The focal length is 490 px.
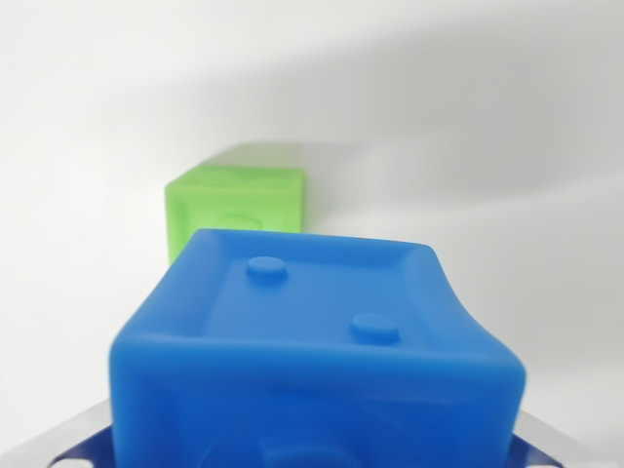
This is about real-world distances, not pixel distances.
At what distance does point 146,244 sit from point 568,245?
21.9 cm

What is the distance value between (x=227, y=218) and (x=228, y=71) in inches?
3.02

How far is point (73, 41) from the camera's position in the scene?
0.23 m

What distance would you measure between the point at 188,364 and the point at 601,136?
0.24 metres

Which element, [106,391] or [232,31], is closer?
[232,31]

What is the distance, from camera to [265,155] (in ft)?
0.81

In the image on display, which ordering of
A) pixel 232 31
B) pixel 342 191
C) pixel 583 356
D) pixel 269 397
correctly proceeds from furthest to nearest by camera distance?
pixel 583 356 > pixel 342 191 > pixel 232 31 > pixel 269 397

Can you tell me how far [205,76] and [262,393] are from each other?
0.20 meters

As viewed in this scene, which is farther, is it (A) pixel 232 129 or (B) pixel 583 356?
(B) pixel 583 356

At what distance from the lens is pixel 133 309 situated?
0.27m

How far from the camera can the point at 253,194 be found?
201mm

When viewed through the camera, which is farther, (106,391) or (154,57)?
(106,391)

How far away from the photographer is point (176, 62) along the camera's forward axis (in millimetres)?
234

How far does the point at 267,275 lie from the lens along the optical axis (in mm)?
89

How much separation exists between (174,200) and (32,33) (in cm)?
11.3

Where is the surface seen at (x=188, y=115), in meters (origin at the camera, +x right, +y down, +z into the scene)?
(-0.063, -0.058, 0.241)

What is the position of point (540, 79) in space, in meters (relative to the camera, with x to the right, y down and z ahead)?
(0.104, -0.073, 0.234)

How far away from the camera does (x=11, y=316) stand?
272 millimetres

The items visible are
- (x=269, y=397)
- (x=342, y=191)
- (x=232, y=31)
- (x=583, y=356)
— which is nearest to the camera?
(x=269, y=397)

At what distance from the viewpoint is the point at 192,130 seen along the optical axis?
243 millimetres

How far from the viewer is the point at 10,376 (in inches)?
11.16

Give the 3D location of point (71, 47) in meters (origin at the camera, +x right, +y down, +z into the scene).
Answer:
(-0.115, -0.088, 0.232)

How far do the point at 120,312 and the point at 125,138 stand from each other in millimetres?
94
